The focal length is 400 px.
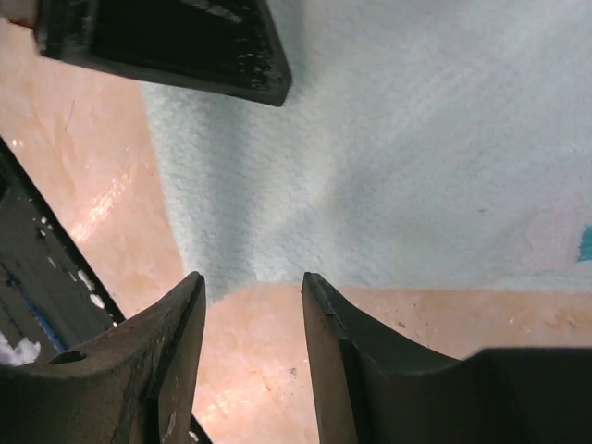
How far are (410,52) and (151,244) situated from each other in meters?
0.17

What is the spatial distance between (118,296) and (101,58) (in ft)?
0.60

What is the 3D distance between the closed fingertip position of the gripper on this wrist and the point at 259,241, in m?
0.04

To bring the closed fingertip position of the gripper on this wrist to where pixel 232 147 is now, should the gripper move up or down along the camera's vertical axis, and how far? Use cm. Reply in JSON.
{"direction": "up", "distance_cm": 5.5}

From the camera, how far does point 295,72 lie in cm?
16.5

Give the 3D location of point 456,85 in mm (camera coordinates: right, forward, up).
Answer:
(57, 146, 48)

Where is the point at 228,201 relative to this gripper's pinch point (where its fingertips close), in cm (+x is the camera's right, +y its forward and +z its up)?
(-1.7, 3.8, 3.1)

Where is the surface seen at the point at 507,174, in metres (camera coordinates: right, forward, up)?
(0.075, 0.148, 0.017)

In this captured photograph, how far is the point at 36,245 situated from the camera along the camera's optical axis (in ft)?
0.85

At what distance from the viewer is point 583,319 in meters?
0.16

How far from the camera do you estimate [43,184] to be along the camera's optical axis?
9.66 inches

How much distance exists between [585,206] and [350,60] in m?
0.10

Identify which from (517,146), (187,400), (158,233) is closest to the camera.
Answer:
(187,400)

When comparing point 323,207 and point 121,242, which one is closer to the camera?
point 323,207

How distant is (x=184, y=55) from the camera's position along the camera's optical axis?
4.54 inches

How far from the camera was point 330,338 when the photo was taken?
0.09 m

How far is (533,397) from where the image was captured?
33 millimetres

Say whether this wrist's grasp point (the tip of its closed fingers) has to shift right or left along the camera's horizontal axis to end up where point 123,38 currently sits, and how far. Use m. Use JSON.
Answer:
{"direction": "left", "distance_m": 0.030}

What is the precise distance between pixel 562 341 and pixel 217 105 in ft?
0.55

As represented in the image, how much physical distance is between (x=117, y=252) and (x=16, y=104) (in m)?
0.11

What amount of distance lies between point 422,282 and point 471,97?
0.07 metres

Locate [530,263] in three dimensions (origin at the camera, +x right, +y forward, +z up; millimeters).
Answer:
(87, 155, -15)

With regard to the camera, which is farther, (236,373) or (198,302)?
(236,373)

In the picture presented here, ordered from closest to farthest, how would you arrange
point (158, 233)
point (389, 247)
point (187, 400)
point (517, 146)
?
point (187, 400) → point (517, 146) → point (389, 247) → point (158, 233)

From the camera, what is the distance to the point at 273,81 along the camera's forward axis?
142 mm

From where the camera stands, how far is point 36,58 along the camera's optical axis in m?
0.22

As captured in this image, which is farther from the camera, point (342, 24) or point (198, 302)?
point (342, 24)
